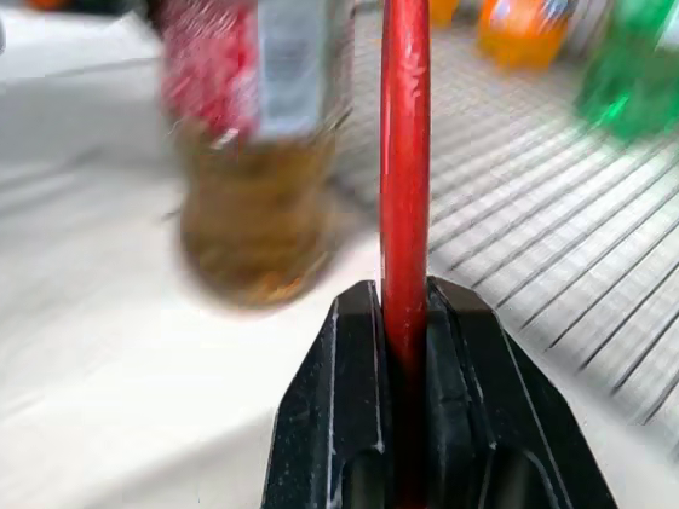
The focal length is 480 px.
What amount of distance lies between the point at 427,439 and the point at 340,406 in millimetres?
15

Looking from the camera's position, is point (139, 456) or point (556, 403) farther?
point (139, 456)

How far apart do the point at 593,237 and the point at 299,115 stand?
17.2 cm

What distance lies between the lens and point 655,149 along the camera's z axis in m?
0.29

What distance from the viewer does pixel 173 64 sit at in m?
0.12

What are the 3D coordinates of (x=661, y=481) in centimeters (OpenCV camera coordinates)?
(10.1, 7.2, 14.7)

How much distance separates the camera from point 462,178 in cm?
25.3

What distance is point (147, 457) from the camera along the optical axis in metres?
0.14

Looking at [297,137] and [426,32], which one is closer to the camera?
[426,32]

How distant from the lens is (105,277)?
0.19m

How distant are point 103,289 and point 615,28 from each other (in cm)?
27.9

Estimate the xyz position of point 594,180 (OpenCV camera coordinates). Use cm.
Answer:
(14.4, -4.2, 26.4)

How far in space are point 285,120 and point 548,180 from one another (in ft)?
0.61

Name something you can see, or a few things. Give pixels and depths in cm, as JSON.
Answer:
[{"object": "opener", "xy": [403, 144], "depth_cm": 6.9}]

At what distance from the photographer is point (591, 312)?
19.3cm

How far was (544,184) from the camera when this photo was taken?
257 millimetres

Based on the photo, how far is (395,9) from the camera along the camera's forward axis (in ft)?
0.23

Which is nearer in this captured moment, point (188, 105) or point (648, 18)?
point (188, 105)
